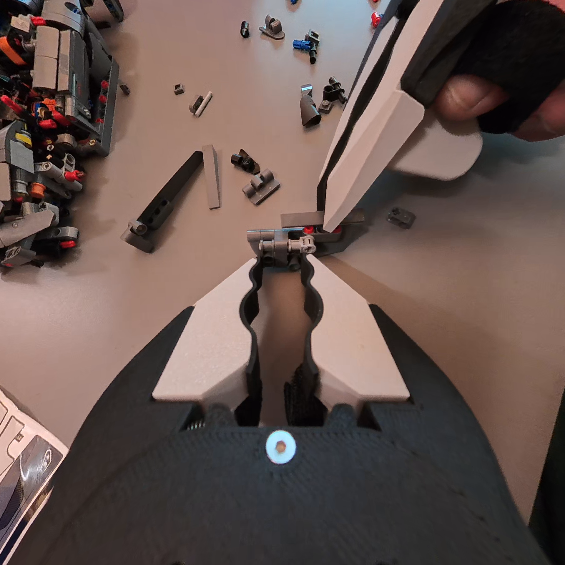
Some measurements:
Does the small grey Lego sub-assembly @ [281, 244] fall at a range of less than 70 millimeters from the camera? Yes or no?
No
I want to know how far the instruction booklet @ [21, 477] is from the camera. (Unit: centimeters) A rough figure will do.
14 centimeters
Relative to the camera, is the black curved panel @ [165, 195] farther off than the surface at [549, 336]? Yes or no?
Yes
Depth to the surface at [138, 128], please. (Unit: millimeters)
201 millimeters
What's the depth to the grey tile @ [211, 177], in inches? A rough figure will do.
7 inches
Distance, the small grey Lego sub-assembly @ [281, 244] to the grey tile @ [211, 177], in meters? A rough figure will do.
0.09 meters
